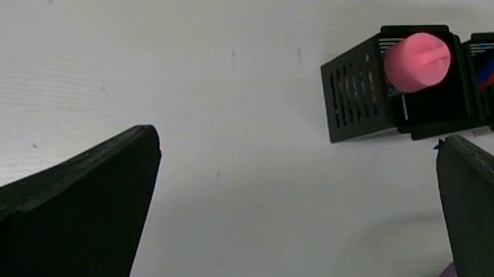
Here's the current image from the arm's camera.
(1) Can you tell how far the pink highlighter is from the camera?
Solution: about 38.4 centimetres
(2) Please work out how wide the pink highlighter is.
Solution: about 4.9 centimetres
